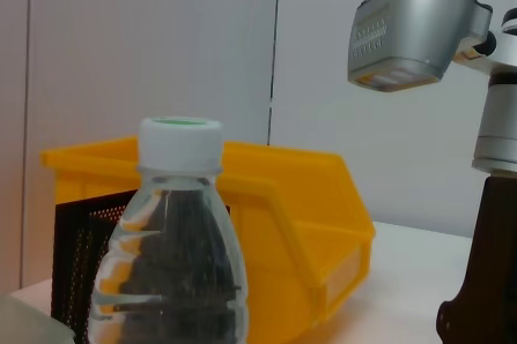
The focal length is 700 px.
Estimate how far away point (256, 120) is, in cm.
91.9
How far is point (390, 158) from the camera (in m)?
0.895
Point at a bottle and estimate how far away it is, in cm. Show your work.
Pixel: (169, 313)
Opposite edges: (109, 248), (239, 248)
Span in the image = 239 − 109 = 130 px
Real span ≈ 4.9 cm
Depth = focal length × real span ÷ span in the image = 700 × 4.9 ÷ 130 = 26.4 cm
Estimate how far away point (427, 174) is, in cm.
87.9
